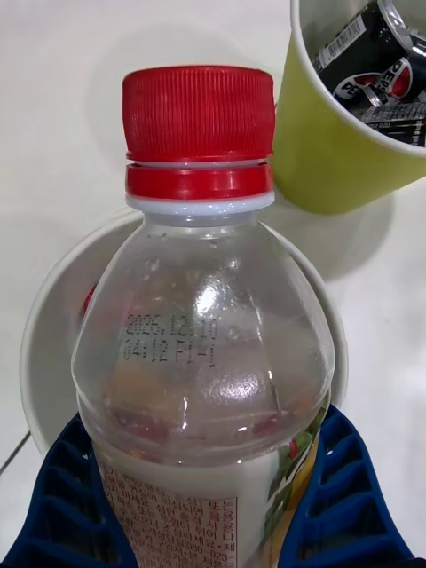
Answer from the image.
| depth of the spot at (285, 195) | 46.1 centimeters |
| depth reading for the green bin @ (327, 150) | 28.2 centimeters |
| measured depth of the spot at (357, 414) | 43.8 centimeters |
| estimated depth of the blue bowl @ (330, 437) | Not in view |
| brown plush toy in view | No |
